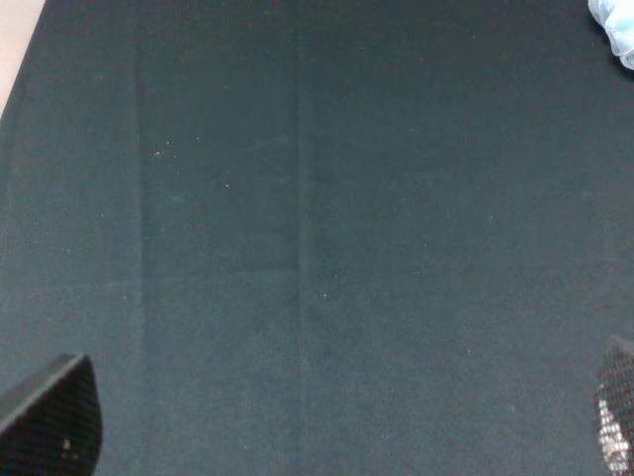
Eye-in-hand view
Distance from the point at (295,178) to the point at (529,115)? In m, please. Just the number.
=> 0.186
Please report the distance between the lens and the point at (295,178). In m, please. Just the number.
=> 0.435
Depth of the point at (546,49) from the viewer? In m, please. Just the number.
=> 0.497
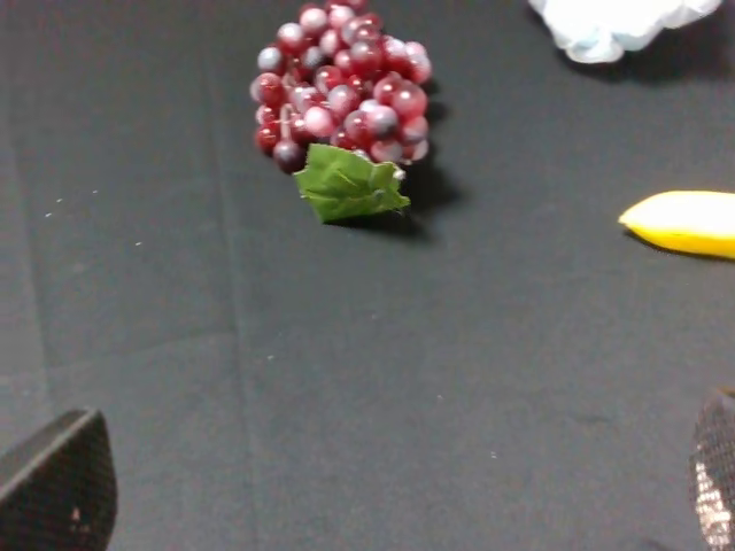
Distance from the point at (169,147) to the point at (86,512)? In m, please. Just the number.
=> 0.389
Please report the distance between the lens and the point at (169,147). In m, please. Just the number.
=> 0.459
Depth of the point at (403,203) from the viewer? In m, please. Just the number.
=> 0.413
